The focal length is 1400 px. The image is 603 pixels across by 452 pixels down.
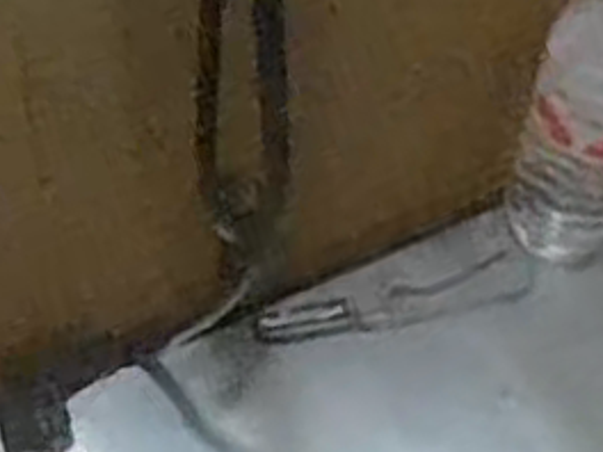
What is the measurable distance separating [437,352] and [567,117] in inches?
6.40

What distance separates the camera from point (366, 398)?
78.8 cm

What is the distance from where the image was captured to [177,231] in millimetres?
814

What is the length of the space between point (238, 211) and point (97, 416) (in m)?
0.145

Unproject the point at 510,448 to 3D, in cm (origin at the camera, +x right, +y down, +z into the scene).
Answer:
(11.4, 12.1, 77.9)

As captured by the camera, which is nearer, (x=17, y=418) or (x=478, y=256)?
(x=17, y=418)

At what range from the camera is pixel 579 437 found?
785 mm

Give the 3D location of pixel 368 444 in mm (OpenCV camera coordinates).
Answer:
(36, 118, 772)

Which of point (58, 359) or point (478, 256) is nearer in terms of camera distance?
point (58, 359)

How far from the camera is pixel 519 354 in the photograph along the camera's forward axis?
812 mm

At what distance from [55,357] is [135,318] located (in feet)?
0.165

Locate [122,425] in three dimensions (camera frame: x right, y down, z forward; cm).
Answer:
(-9.8, 10.9, 77.2)

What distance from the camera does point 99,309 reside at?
0.791 meters

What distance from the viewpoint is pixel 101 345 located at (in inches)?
30.79

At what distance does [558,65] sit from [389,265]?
185 mm

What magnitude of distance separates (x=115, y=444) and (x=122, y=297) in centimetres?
8.2

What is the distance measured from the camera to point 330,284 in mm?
834

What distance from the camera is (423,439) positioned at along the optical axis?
2.552 ft

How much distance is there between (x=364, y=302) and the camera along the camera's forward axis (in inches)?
32.50

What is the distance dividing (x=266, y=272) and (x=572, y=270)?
18.2cm
